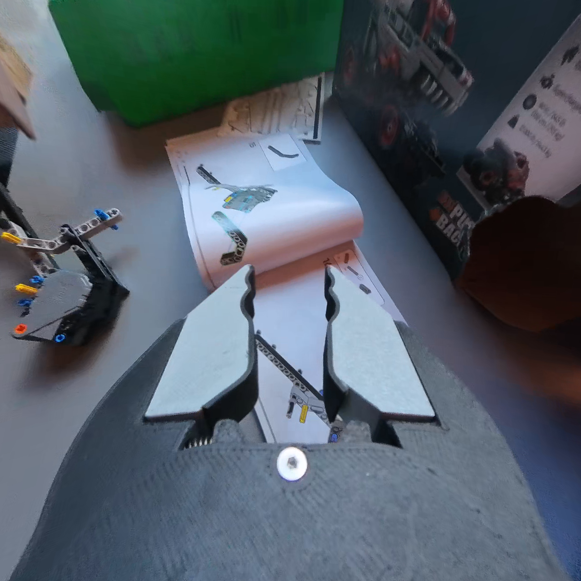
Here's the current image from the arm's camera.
<question>What depth does the camera see pixel (276,135) at, in centimetres?</question>
<answer>27.1 cm</answer>
<question>What distance is pixel (284,297) from the camera at, in centimetres?</question>
<answer>19.9 cm</answer>
<question>Note to self: check how much farther pixel (53,85) is from the camera than pixel (71,6). (Unit: centimetres)</question>
<answer>12.5 cm</answer>
<question>Where along the depth axis is pixel (406,25), counting from the camera, in centimetres?</question>
<answer>17.2 cm</answer>
<question>How much distance lies between pixel (406,25) and pixel (71,6), point to point, in centimetres?</question>
<answer>24.0 cm</answer>
<question>So how far away from us is pixel (288,285) in this picture, in centimetres?</question>
<answer>20.3 cm</answer>
